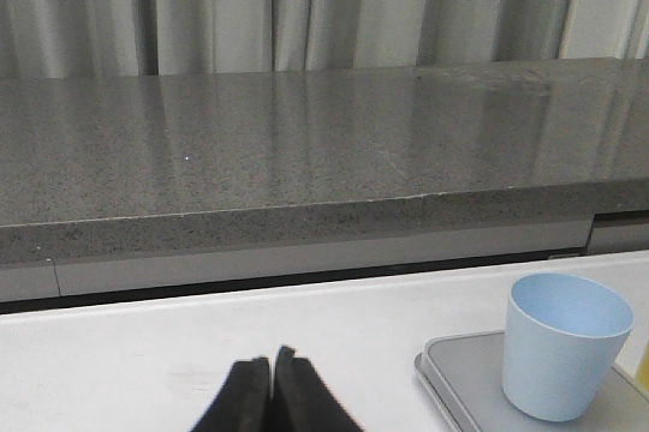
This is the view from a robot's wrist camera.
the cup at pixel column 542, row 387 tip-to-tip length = 100 millimetres
